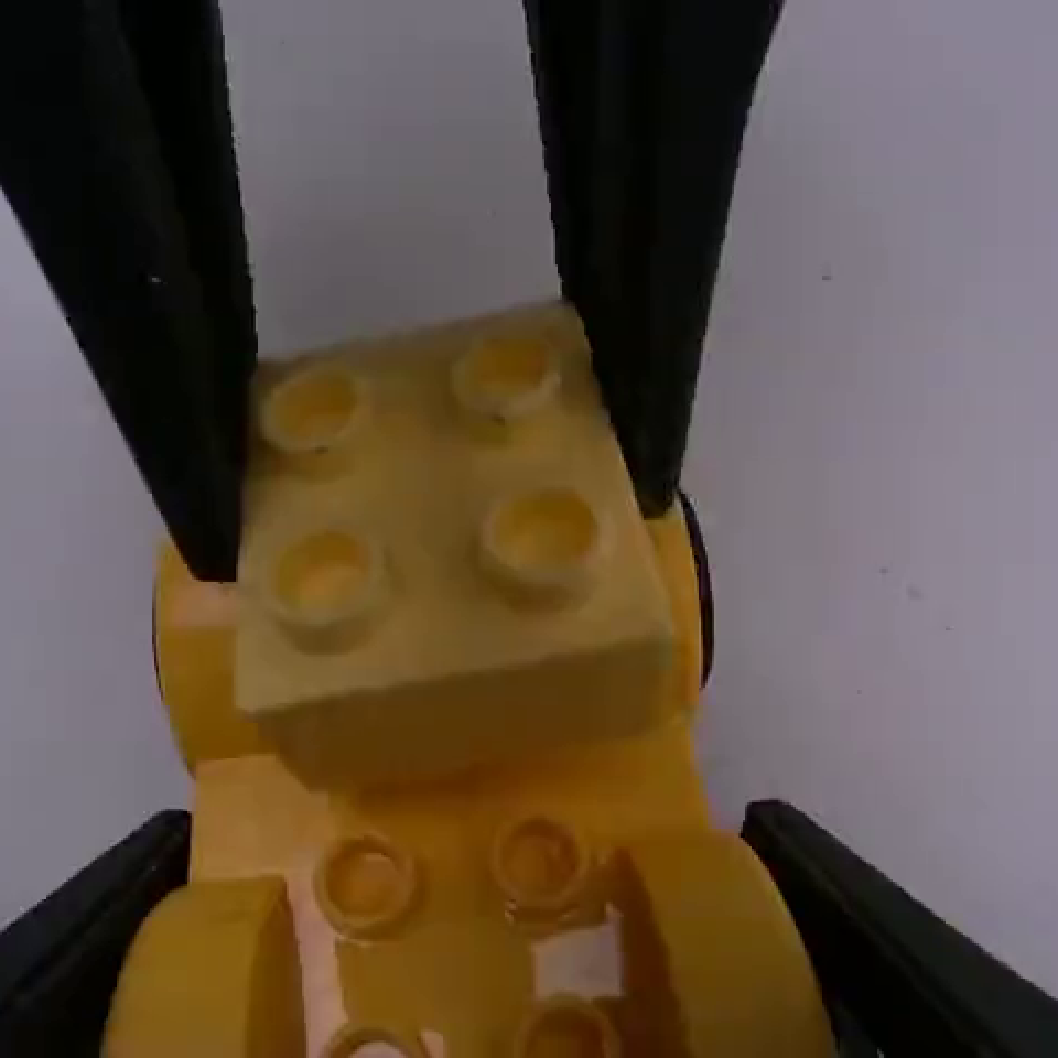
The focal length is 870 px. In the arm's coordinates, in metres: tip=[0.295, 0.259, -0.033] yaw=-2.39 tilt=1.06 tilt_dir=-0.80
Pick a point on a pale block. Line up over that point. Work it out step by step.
Pale block: pixel (437, 516)
Spot straight below the gripper: (478, 856)
Error right in the picture ~ -0.001 m
Error up in the picture ~ 0.018 m
Picture right, in the arm's axes = (cos(yaw), sin(yaw)) = (cos(-2.39), sin(-2.39)) = (-0.731, -0.683)
Picture up, in the arm's axes = (-sin(yaw), cos(yaw)) = (0.683, -0.731)
Move = error right * picture right + error up * picture up = -0.001 * (-0.731, -0.683) + 0.018 * (0.683, -0.731) = (0.013, -0.012) m
Goal = tip + move = (0.295, 0.259) + (0.013, -0.012) = (0.308, 0.247) m
Distance to move = sqrt(0.013**2 + (-0.012)**2) = 0.018 m
Lined up to begin with (within 0.02 m)? 0.018 < 0.02, so yes
